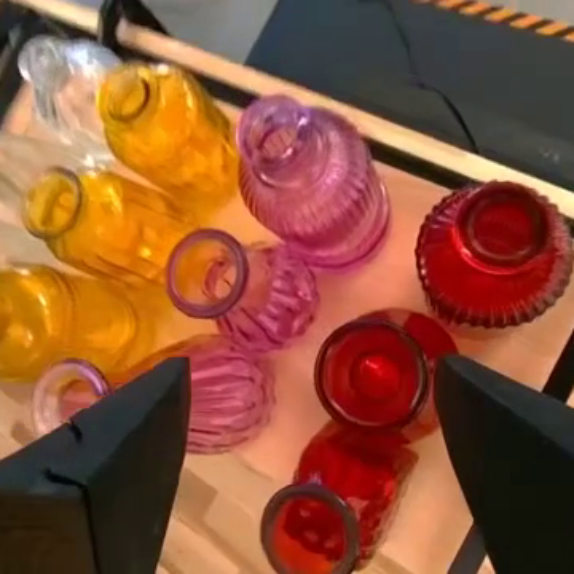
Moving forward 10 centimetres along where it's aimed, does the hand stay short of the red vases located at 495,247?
no
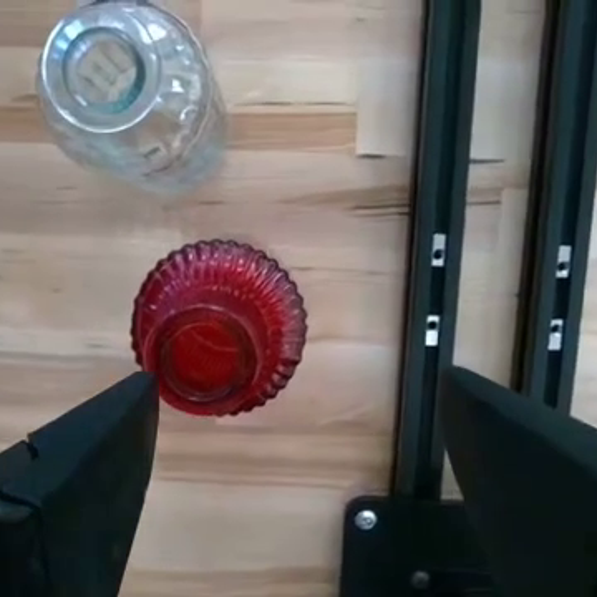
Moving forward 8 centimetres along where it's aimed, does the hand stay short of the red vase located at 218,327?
no
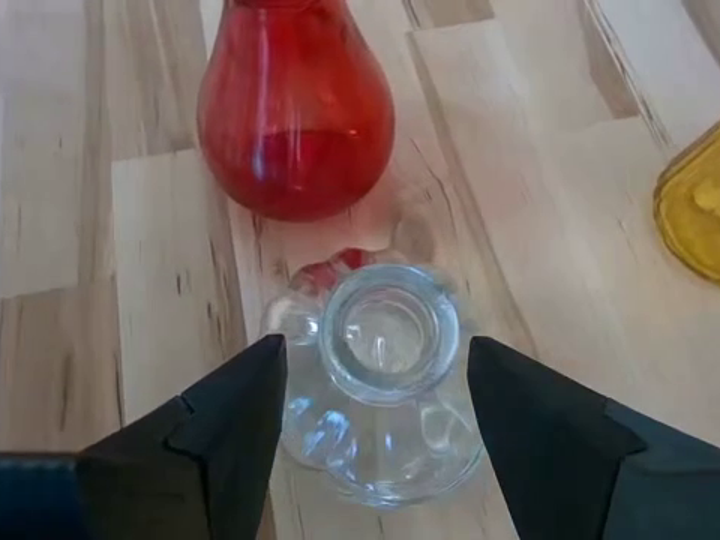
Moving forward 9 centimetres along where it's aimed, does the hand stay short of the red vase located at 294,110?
no
